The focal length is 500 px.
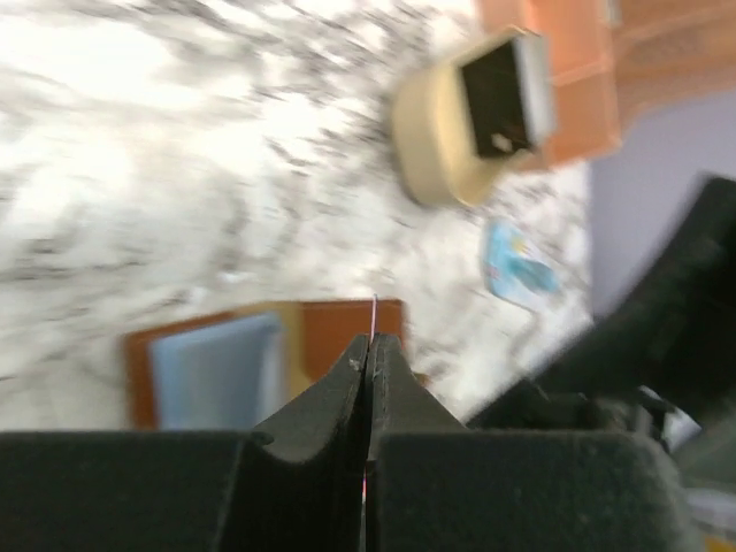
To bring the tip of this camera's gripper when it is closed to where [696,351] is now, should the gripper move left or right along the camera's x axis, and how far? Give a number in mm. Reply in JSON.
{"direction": "right", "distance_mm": 141}

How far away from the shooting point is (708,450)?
0.456ft

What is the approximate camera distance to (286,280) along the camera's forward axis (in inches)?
11.46

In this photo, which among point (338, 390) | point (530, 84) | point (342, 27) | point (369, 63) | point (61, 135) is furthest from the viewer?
point (530, 84)

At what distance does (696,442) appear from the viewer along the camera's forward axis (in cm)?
14.1

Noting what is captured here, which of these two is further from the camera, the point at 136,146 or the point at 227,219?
the point at 227,219

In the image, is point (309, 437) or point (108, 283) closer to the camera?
point (309, 437)

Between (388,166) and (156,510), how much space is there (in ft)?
1.11

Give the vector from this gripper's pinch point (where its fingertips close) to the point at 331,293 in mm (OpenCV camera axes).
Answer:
(-24, -9, 171)

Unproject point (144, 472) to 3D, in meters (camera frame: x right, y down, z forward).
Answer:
(-0.014, 0.013, 0.033)

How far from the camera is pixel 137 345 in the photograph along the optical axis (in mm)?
227

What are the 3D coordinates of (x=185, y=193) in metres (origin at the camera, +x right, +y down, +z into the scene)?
(-0.086, -0.039, 0.241)

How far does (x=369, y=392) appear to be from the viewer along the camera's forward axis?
98 millimetres

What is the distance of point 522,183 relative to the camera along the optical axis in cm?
53.5

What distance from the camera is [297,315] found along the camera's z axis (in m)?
0.28

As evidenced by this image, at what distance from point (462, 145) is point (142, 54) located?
10.76 inches

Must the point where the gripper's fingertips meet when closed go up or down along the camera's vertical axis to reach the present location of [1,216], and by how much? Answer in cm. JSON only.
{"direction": "up", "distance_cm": 4.2}

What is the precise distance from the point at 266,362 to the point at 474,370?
0.848 feet

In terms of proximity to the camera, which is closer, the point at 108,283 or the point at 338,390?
the point at 338,390

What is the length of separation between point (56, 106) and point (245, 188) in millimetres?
90

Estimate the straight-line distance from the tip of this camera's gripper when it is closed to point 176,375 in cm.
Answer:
13.1

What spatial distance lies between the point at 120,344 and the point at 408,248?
217 mm

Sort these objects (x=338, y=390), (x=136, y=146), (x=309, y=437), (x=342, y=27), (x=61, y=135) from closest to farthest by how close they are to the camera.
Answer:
(x=309, y=437), (x=338, y=390), (x=61, y=135), (x=136, y=146), (x=342, y=27)

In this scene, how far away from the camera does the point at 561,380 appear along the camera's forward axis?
0.612ft

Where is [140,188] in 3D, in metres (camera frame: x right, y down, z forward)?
(-0.099, -0.039, 0.224)

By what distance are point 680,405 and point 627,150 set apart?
24.34 inches

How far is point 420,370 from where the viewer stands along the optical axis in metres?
0.40
